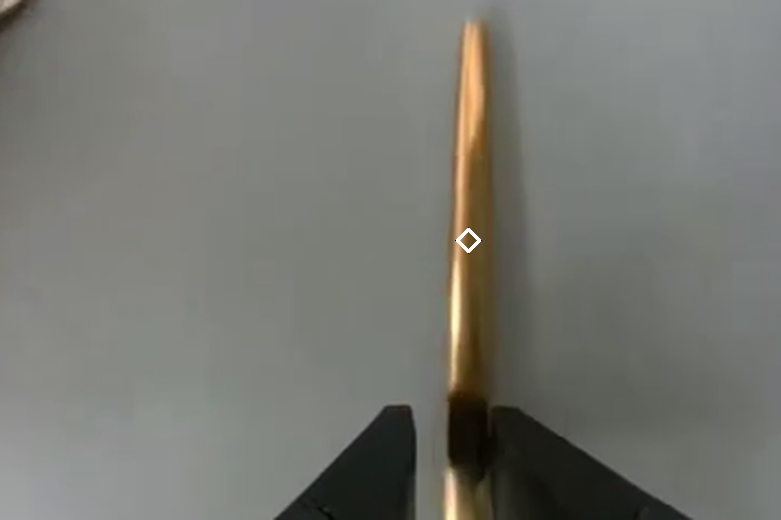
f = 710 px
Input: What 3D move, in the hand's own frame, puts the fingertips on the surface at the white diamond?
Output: Right by 0.1 in, then up by 1.1 in, then forward by 0.3 in
